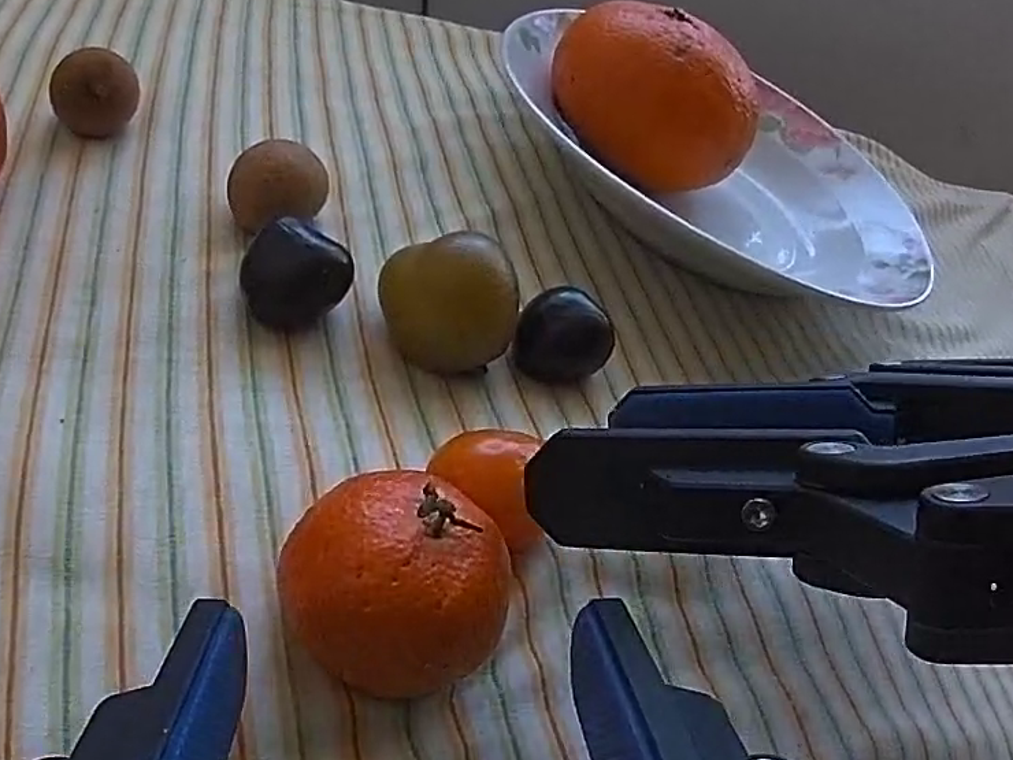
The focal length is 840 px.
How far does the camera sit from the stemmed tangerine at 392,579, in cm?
About 12.0 cm.
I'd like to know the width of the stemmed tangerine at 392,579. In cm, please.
My estimate is 3.7 cm.
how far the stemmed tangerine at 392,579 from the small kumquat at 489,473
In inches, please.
They're about 1.5 in apart.
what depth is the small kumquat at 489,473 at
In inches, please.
I'd say 6.0 in.
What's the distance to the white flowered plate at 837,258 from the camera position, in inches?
That's 11.1 in.
